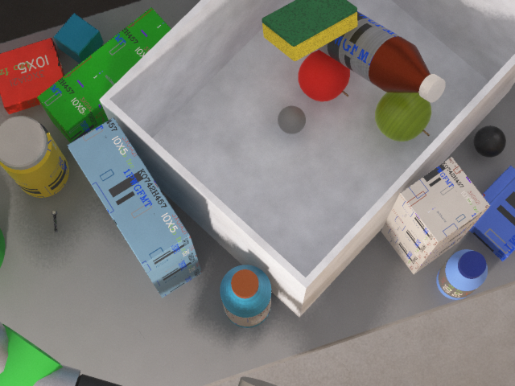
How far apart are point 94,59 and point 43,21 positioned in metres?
0.478

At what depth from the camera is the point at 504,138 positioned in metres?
1.309

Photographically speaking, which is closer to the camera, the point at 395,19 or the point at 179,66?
the point at 179,66

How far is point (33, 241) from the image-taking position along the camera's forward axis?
131.4 centimetres

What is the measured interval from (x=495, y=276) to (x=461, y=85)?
0.822 ft

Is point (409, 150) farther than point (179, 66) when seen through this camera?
Yes

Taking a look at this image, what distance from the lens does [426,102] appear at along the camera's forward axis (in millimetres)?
1291

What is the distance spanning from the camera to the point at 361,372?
2.106 meters

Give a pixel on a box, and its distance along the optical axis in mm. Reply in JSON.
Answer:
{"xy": [433, 215], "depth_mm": 1122}

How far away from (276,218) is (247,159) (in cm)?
8.5

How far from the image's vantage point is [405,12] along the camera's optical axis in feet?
4.544

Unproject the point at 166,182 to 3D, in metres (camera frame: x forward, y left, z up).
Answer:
(1.239, 0.107, 0.012)

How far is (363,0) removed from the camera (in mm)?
1390

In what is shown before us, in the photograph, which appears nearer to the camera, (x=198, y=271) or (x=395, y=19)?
(x=198, y=271)

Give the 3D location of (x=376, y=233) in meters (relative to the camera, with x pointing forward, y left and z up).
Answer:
(1.300, -0.147, -0.050)

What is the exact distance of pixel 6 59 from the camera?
4.420 ft

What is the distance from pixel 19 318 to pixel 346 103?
19.35 inches

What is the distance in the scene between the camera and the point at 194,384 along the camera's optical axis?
1269 millimetres
